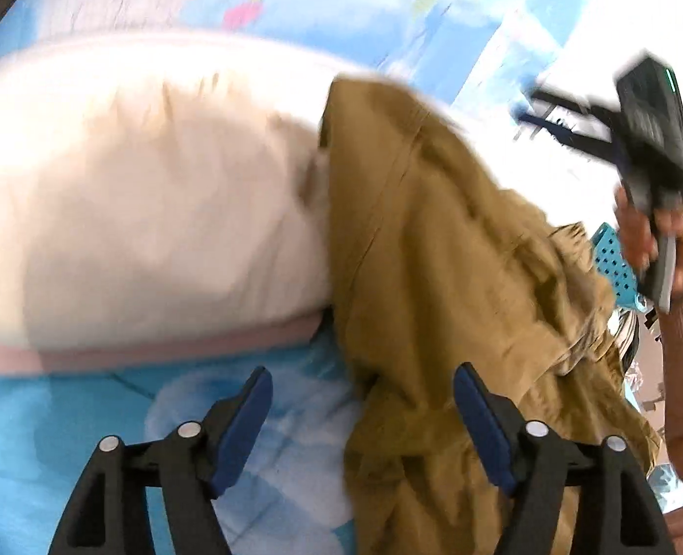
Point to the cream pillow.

<134, 198>

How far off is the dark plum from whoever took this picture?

dark plum not visible

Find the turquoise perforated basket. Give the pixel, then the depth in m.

<615, 267>, 0.659m

